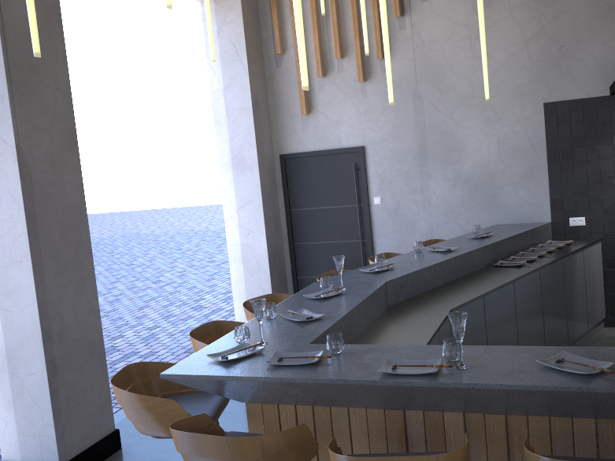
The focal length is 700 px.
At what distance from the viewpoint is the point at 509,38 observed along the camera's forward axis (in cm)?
701

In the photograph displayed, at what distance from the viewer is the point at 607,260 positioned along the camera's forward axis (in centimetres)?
697

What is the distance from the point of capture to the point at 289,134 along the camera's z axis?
26.3 ft

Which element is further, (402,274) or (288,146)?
(288,146)

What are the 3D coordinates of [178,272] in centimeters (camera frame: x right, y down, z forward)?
(-256, 83, 1383)

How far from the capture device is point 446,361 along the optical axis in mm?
2998

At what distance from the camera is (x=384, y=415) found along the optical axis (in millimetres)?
3072

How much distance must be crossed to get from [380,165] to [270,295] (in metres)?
3.01

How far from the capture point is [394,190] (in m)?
7.66

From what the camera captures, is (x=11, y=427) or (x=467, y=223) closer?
(x=11, y=427)

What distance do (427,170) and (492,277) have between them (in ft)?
7.26

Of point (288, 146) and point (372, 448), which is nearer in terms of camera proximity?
point (372, 448)

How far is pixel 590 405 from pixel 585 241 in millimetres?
4467

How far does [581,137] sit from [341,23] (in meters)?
2.79

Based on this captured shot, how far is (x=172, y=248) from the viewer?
59.3 feet

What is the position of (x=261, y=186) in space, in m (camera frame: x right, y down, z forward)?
(-0.52, -0.49, 7.74)

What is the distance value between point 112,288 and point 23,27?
8734 millimetres

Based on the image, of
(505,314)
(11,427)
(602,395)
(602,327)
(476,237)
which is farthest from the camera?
(602,327)

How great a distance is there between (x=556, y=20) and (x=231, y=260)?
4.25m

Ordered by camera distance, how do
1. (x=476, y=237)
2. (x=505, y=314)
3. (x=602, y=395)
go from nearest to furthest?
(x=602, y=395)
(x=505, y=314)
(x=476, y=237)

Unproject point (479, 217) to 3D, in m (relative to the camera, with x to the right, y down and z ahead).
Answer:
(1.81, -0.14, 7.37)

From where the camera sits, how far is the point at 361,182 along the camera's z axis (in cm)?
775

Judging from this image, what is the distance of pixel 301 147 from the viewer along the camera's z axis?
797cm
